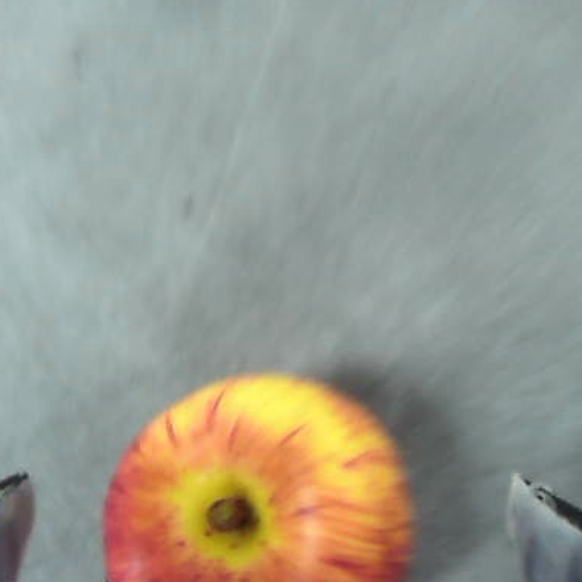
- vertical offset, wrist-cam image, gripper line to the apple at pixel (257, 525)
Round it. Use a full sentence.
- Viewed through the wrist-mounted camera, the apple at pixel (257, 525) is displaced vertically from the gripper's boresight by 1cm down.
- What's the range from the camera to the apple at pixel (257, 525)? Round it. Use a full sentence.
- The distance between the camera and the apple at pixel (257, 525) comes out to 14cm.
